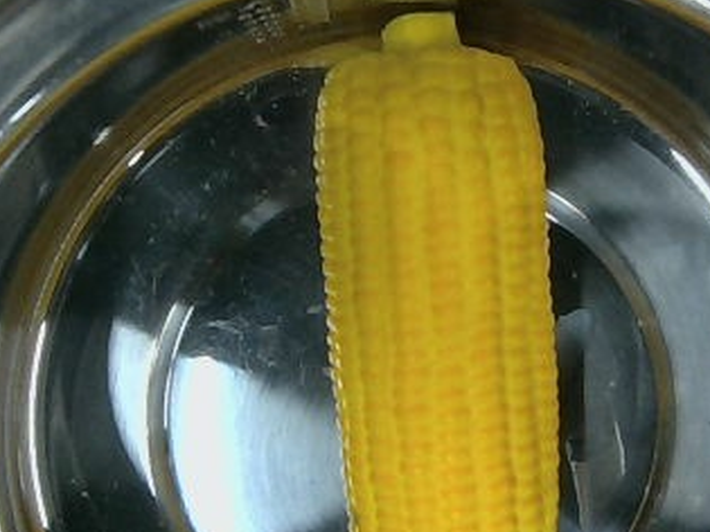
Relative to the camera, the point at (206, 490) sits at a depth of 27.6 cm.
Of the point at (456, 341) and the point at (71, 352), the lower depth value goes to the point at (456, 341).
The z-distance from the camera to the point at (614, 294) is 26.7 cm.
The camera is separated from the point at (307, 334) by 27.4 cm.
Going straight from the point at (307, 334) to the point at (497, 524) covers 7.8 cm.
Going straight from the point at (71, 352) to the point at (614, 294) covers 13.6 cm.
